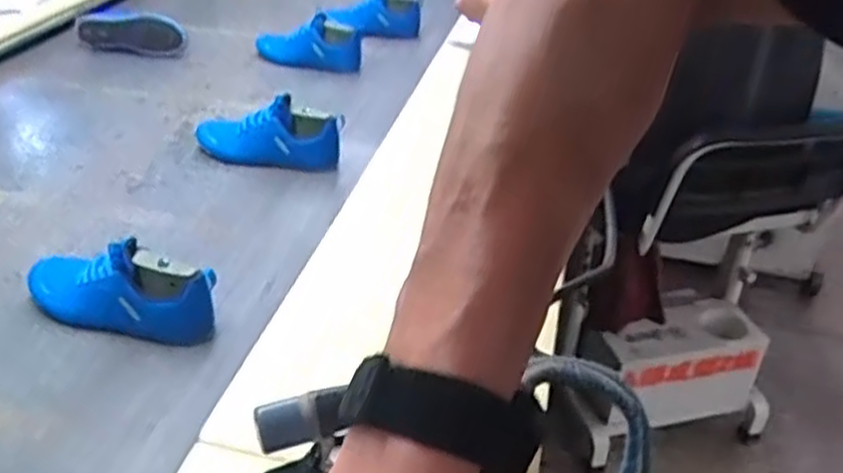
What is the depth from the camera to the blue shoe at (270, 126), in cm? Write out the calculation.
Edge pixels: (196, 127), (339, 140)
Real size across the view ≈ 21.2 cm
Apparent size = √((339 - 196)² + (140 - 127)²) = 144 px
Focal length ≈ 760 px
Depth = focal length · real size / apparent size = 760 · 21.2 / 144 = 111.9 cm
